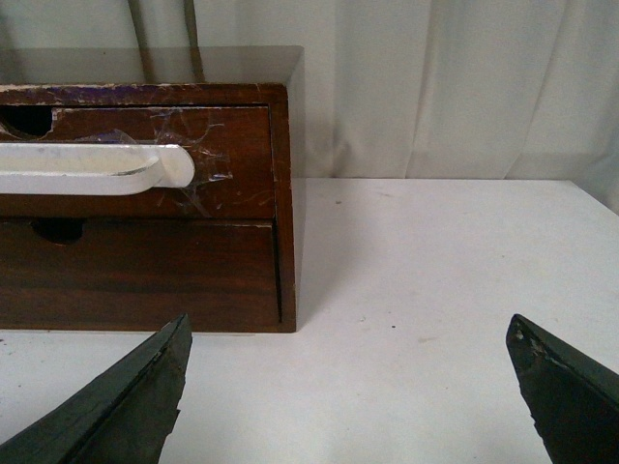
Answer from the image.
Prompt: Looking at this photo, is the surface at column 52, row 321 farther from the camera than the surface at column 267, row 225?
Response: yes

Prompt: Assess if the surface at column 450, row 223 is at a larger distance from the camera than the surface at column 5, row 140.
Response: yes

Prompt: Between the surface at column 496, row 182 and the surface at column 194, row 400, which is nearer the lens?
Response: the surface at column 194, row 400

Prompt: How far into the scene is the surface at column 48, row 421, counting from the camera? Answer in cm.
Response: approx. 6.4cm

